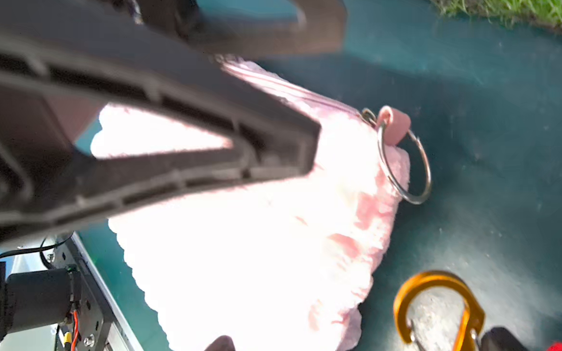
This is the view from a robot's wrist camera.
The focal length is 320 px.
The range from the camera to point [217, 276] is 204 millimeters.
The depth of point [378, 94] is 200 millimeters.
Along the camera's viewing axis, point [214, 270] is 206 millimeters out.
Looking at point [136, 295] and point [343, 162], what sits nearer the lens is point [343, 162].
